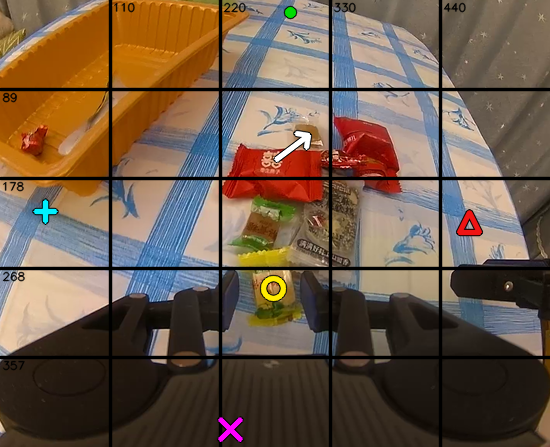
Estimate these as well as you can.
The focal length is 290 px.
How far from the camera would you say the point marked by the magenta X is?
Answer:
The camera is 0.042 m from the point marked by the magenta X.
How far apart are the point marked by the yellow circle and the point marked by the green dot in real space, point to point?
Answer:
roughly 0.525 m
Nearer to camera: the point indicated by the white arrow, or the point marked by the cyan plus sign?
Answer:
The nearer one is the point marked by the cyan plus sign.
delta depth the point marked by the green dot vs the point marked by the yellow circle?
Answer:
Something like 0.285 m.
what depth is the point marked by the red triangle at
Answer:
Somewhere near 0.230 m.
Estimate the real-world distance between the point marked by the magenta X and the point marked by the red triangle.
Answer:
Somewhere around 0.272 m.
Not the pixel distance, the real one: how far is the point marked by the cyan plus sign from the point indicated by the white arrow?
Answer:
Close to 0.229 m.
